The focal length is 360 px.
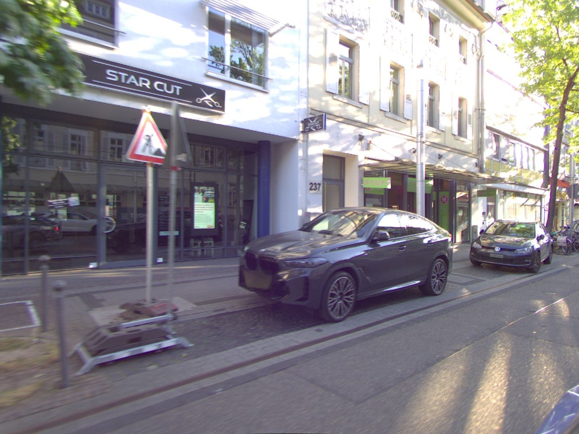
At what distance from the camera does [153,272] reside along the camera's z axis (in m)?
8.32

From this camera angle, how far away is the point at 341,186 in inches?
520

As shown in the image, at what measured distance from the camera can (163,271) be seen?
8.50 meters

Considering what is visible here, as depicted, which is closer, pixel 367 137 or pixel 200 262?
pixel 200 262

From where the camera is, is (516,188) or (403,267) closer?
(403,267)

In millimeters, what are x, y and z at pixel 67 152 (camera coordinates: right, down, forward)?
(-5127, -1431, 8306)

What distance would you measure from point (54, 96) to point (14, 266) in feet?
19.3

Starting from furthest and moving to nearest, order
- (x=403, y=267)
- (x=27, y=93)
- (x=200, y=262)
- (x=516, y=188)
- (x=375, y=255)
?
(x=516, y=188)
(x=200, y=262)
(x=403, y=267)
(x=375, y=255)
(x=27, y=93)

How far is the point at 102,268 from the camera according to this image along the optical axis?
854cm

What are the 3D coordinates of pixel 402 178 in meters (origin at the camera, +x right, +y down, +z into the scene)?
(5.59, -1.84, 17.78)

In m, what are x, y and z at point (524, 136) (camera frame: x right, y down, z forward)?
(15.42, -5.08, 23.50)

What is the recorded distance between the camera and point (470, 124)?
18736mm

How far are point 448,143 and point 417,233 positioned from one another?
11759mm

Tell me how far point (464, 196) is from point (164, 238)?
50.0 ft

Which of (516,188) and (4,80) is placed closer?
(4,80)

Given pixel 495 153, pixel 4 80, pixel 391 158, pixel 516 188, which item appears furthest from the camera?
pixel 516 188

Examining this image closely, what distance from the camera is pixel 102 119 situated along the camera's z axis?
8.79m

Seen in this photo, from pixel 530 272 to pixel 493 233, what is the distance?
143 cm

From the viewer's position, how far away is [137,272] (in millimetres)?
8354

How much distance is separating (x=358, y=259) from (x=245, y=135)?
6.50 metres

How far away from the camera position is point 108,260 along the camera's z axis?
9672mm

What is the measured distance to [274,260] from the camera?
5411 mm

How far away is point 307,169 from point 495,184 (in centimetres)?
1476
